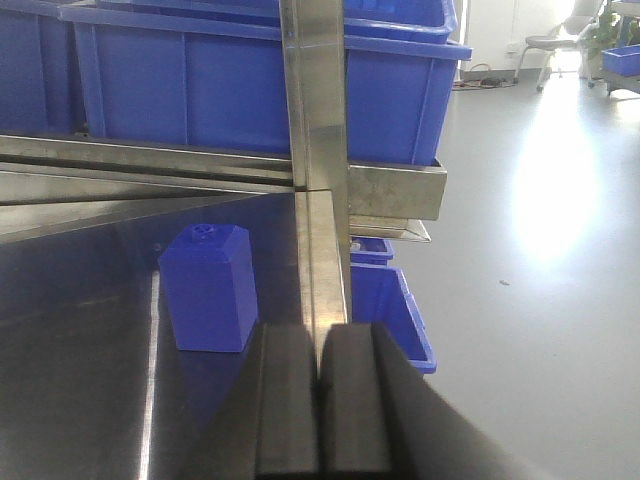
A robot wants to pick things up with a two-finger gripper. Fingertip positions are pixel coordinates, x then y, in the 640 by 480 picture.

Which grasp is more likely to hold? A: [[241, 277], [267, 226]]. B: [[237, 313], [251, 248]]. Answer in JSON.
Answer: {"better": "B", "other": "finger_hits_object"}

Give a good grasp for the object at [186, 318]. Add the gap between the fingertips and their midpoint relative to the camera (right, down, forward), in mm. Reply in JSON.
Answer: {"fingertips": [[143, 298], [272, 263]], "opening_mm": 84, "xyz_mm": [-70, 36, 318]}

